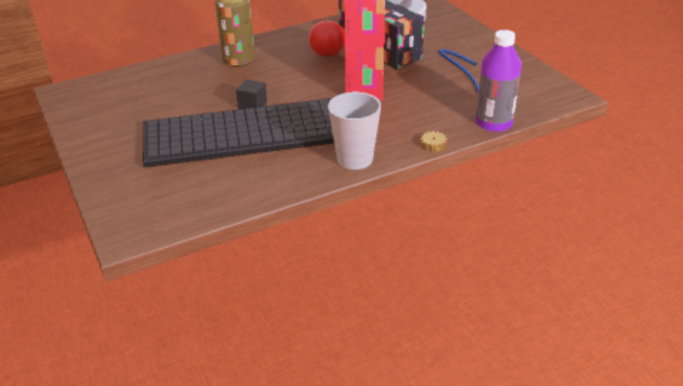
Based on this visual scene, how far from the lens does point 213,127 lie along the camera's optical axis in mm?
1287

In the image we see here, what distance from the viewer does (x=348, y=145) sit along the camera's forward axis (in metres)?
1.177

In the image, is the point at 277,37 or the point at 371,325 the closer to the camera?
the point at 277,37

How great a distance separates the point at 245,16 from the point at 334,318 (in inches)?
29.80

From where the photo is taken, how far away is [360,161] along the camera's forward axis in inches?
47.22

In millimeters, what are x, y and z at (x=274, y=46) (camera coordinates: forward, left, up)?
(1562, 140, 305)

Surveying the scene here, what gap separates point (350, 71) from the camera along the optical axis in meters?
1.350

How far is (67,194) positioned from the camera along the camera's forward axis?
2214 millimetres

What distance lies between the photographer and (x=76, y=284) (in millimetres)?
1909

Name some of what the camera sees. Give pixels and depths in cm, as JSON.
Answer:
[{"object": "bottle", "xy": [498, 84], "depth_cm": 123.7}, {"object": "cube", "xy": [251, 94], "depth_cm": 133.5}, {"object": "keyboard", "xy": [235, 133], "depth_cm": 127.3}, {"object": "cup", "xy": [354, 131], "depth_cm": 115.5}]

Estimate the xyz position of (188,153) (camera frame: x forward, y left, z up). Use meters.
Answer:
(1.232, 0.253, 0.066)

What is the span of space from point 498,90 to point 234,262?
0.968 meters

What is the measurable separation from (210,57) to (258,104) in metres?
0.243

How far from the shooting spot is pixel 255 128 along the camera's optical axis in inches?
50.42

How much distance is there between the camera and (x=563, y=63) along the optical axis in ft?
9.157

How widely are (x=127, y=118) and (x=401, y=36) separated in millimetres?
533
